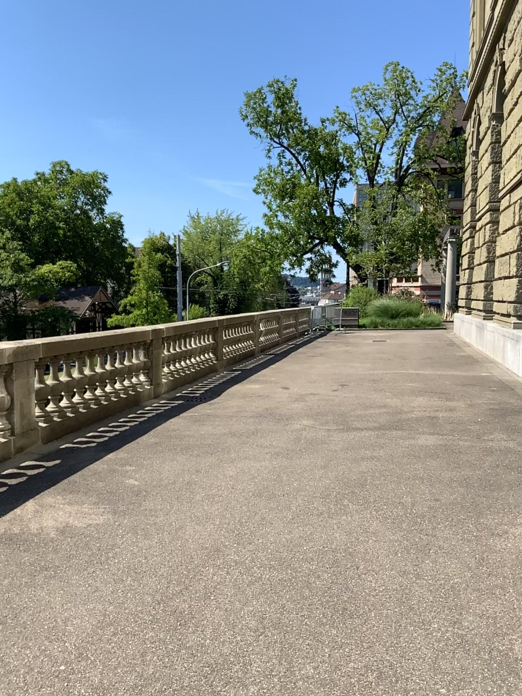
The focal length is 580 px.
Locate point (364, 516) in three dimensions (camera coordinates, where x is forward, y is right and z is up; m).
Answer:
(3.84, 0.69, -1.16)

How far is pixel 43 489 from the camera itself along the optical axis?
4707 millimetres

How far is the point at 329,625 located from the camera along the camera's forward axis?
8.43 feet

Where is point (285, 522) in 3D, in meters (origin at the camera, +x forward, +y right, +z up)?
(3.76, 0.17, -1.17)

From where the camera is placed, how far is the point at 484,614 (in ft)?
8.71

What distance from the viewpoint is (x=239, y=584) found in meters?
2.96

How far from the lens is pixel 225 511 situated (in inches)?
156

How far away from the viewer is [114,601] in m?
2.83

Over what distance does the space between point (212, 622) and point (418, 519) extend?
67.3 inches

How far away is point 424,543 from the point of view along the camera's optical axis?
3.39 metres

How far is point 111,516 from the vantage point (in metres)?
3.93

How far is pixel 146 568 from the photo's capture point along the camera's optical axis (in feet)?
10.4

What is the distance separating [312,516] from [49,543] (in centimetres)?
167

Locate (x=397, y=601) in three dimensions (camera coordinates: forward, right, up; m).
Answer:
(2.78, 0.65, -1.24)

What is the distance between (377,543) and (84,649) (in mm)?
1740
